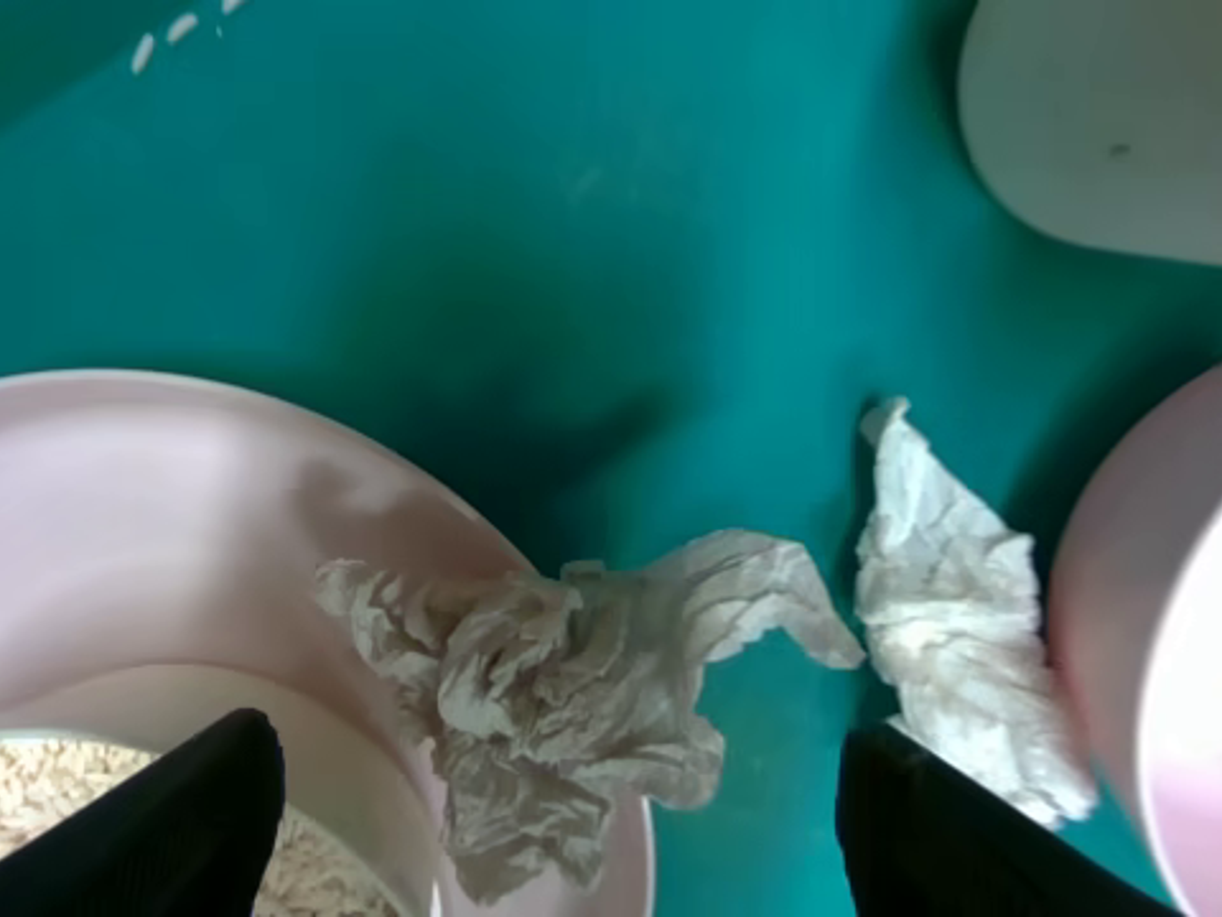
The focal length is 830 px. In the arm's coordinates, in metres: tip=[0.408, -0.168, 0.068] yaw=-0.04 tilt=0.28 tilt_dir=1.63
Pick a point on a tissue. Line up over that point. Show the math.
Tissue: pixel (540, 666)
Spot straight below the gripper: (562, 645)
Gap right in the picture ≈ -0.003 m
Gap up in the picture ≈ -0.004 m
Picture right, in the arm's axes = (cos(yaw), sin(yaw)) = (cos(-0.04), sin(-0.04)) = (0.999, -0.040)
Picture up, in the arm's axes = (-sin(yaw), cos(yaw)) = (0.040, 0.999)
Move = gap right × picture right + gap up × picture up = -0.003 × (0.999, -0.040) + (-0.004) × (0.040, 0.999) = (-0.003, -0.004) m
New position = tip + move = (0.408, -0.168) + (-0.003, -0.004) = (0.405, -0.172) m
Length of the move = √((-0.003)² + (-0.004)²) = 0.005 m
Lined up to begin with (within 0.02 m)? 0.005 < 0.02, so yes
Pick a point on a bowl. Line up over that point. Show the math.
Bowl: pixel (1213, 625)
Spot straight below the gripper: (562, 645)
Gap right in the picture ≈ 0.124 m
Gap up in the picture ≈ -0.008 m, after correcting for the viewing angle (in raw pixels, the point is above the landing spot)
Picture right, in the arm's axes = (cos(yaw), sin(yaw)) = (cos(-0.04), sin(-0.04)) = (0.999, -0.040)
Picture up, in the arm's axes = (-sin(yaw), cos(yaw)) = (0.040, 0.999)
Move = gap right × picture right + gap up × picture up = 0.124 × (0.999, -0.040) + (-0.008) × (0.040, 0.999) = (0.124, -0.013) m
New position = tip + move = (0.408, -0.168) + (0.124, -0.013) = (0.532, -0.181) m
Length of the move = √(0.124² + (-0.013)²) = 0.125 m
Lined up to begin with (within 0.02 m)? 0.125 ≥ 0.02, so no
